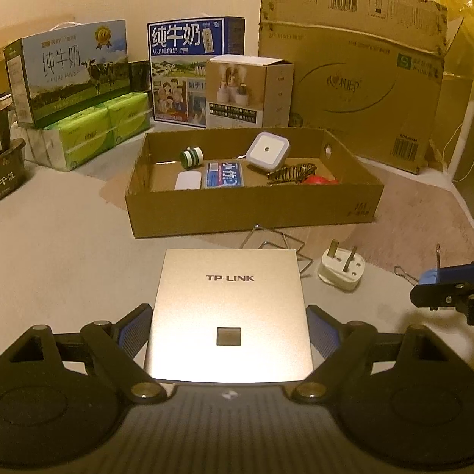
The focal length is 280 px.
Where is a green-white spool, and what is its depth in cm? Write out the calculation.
Position in the image: (192, 156)
Edge pixels: (180, 160), (203, 155)
Span in the image = √((203 − 180)² + (160 − 155)²) = 24 px
Physical span ≈ 4.1 cm
Distance from the camera = focal length × physical span / span in the image = 280 × 4.1 / 24 = 47.8 cm
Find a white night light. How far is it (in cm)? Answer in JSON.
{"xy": [268, 150], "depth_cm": 46.0}
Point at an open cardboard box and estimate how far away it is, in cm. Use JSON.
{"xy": [252, 216], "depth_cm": 34.4}
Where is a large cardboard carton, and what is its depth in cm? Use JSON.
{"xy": [351, 83], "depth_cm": 47.6}
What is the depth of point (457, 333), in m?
0.231
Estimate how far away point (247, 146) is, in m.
0.501
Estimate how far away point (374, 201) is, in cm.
35.7
